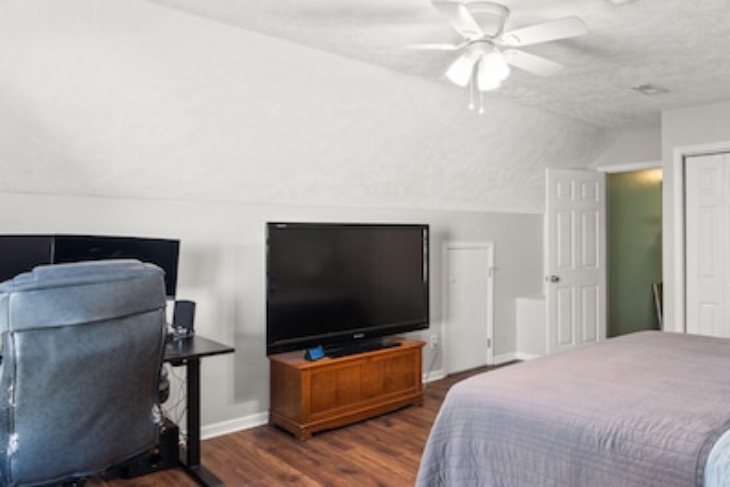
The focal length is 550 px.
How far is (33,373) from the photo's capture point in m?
2.22

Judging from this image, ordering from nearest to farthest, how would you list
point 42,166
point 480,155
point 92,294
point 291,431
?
point 92,294 → point 42,166 → point 291,431 → point 480,155

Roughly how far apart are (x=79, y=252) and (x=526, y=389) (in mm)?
2443

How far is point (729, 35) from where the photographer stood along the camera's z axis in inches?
111

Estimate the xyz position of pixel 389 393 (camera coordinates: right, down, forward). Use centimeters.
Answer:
(21, 111, 415)

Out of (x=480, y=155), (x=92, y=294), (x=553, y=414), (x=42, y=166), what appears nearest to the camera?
(x=553, y=414)

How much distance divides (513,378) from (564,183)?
3.77m

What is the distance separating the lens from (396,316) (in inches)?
173

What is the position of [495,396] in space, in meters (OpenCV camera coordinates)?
(0.51, 0.59, 2.10)

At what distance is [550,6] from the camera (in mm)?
2580

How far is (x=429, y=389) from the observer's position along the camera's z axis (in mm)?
4759

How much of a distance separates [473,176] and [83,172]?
3013 millimetres

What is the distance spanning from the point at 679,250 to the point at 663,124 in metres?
1.15

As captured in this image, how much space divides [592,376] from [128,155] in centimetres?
278

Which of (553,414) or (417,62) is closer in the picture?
(553,414)

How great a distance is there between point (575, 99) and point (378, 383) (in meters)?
2.79

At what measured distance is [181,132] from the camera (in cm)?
341

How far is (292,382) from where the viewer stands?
3801 millimetres

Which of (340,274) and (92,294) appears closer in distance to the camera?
(92,294)

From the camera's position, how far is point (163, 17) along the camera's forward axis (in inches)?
115

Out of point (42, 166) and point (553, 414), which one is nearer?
point (553, 414)

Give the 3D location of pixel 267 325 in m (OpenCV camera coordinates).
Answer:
(-0.61, 0.53, 3.74)

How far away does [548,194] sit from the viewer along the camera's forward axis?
5.46 m
